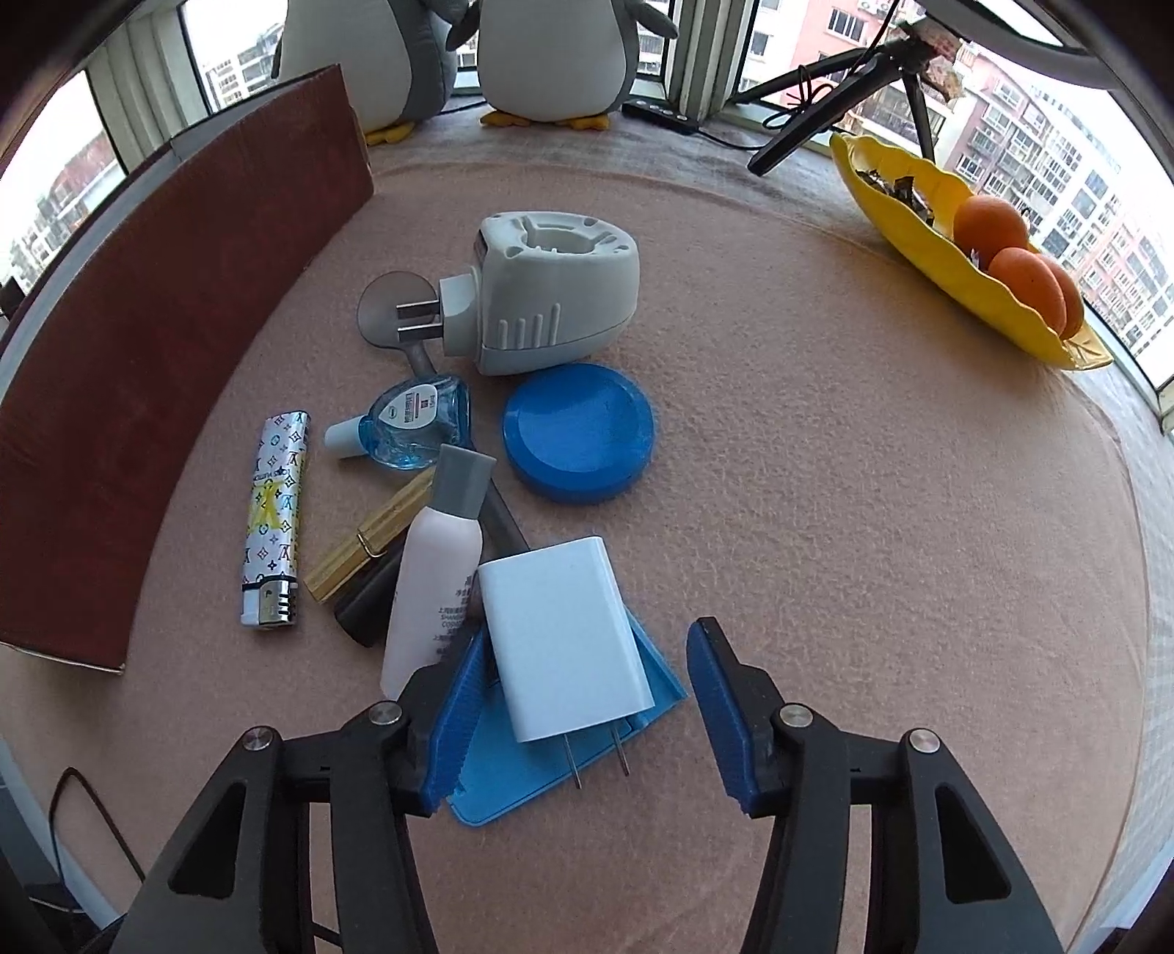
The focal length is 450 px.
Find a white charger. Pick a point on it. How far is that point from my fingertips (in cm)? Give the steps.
Where the fingertips would meet: pixel (592, 635), depth ≈ 12.9 cm
White charger: pixel (560, 630), depth ≈ 10.7 cm
Forward = object depth - fingertip depth = 10.7 - 12.9 = -2.2 cm
Right of the fingertips ≈ -0.8 cm
Down from the fingertips ≈ -0.7 cm
Straight-line distance = √(forward² + right² + down²) = √((-2.2)² + (-0.8)² + (-0.7)²) = 2.4 cm
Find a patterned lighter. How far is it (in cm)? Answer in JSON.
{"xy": [271, 544], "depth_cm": 12.7}
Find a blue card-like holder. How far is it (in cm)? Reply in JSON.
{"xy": [503, 773], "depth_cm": 11.3}
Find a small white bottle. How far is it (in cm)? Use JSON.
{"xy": [442, 548], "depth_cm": 10.9}
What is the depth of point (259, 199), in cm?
13.3
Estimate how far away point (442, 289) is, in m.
0.14
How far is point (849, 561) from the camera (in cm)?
14.5
